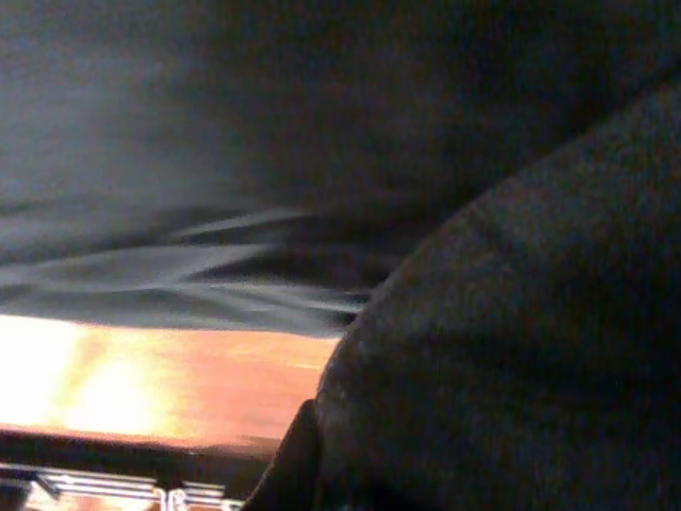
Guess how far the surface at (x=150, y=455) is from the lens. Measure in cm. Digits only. 33.0
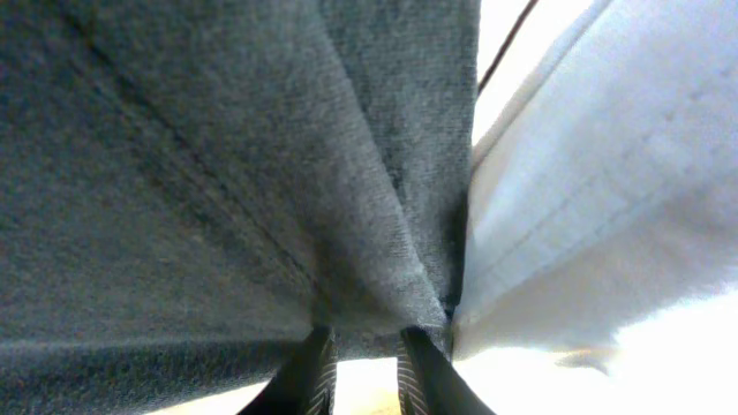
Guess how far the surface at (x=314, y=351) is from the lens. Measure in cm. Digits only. 7.6
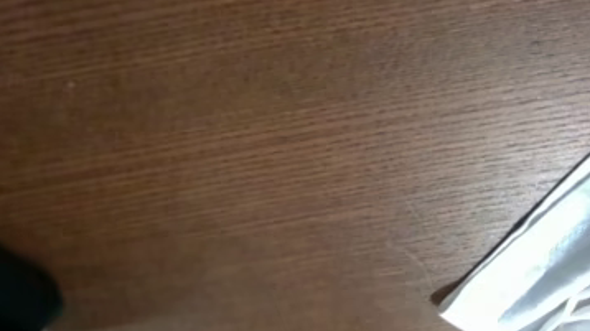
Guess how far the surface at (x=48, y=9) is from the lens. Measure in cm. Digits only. 16.9
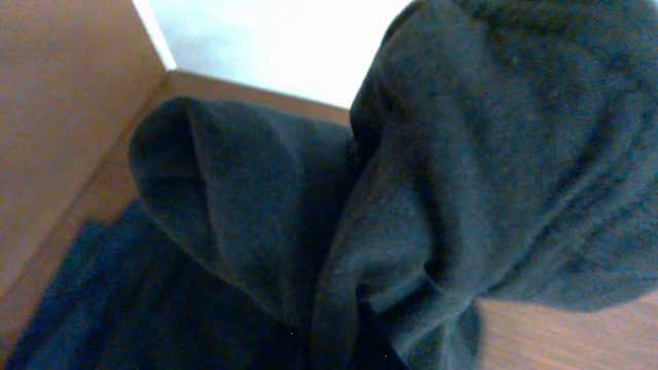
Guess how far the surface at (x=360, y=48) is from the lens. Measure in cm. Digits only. 34.2
